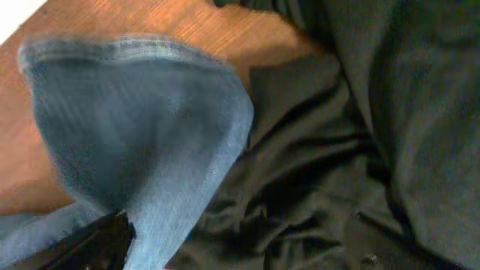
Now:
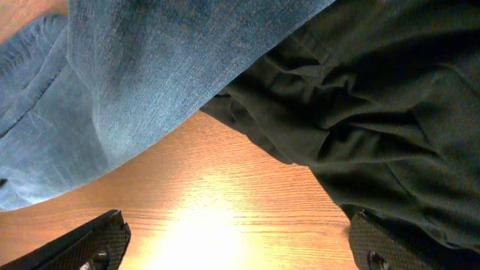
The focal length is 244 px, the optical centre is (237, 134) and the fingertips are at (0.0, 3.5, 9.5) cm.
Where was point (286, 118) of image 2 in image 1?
[227, 254]
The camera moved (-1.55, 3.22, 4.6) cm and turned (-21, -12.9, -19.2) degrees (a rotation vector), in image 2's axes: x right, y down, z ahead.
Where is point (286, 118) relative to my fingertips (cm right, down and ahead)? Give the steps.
Match in image 1: (227, 254)
Lens distortion: small
Corrected for the turn = (227, 254) rotated by (21, 12.9, 19.2) degrees = (259, 157)
Disparity in y = 157 - 118 = 39 px
Pixels from centre = 157 - 134 = 23 px
Depth = (focal length * move down - pixels from centre * move ahead) / disparity = (244 * 3.22 - 23 * 4.6) / 39 = (785.68 - 105.8) / 39 = 679.88 / 39 = 17.4 cm
Right of the camera = (x - centre x) * depth / focal length = (286 - 237) * 17.4 / 244 = 3.5 cm
Down from the camera = (y - centre y) * depth / focal length = (118 - 134) * 17.4 / 244 = -1.1 cm
From the fingertips = (right, down, depth) - fingertips = (3.5, -1.1, 17.4) - (0.0, 3.5, 9.5) = (3.5, -4.6, 7.9) cm
Would the fingertips close on that exact spot? no
